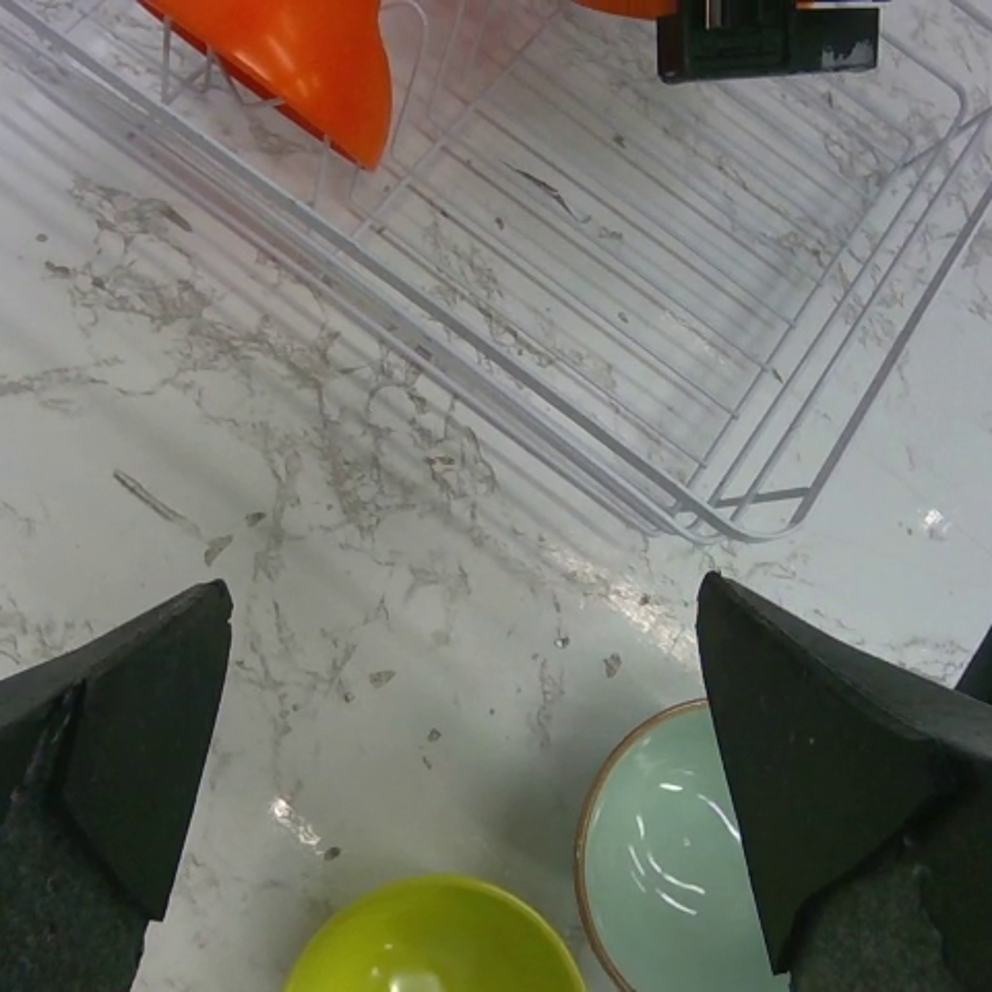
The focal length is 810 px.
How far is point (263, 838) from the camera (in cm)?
33.3
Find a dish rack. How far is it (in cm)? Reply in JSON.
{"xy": [676, 284], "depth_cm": 41.4}
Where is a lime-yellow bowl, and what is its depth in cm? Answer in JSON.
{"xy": [432, 931], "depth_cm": 30.9}
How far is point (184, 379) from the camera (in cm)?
37.1
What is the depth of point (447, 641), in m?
0.360
